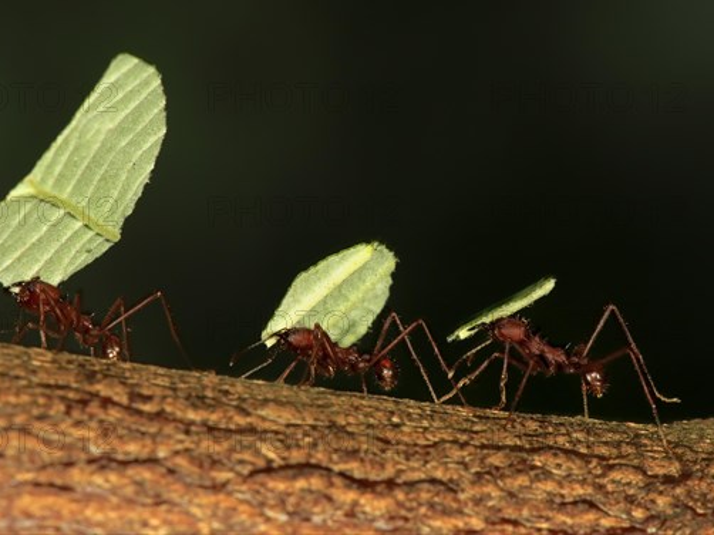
the medium green leaf fragment seen at (x=81, y=179) depth ... 0.109 m
the point at (x=150, y=451) observed depth ... 0.100 m
camera depth of the point at (x=377, y=275) ... 0.119 m
measured depth of the point at (x=339, y=411) ... 0.107 m
camera-to-point at (x=289, y=319) distance ... 0.119 m
dist the point at (x=377, y=275) to the medium green leaf fragment seen at (x=81, y=179) ... 0.021 m
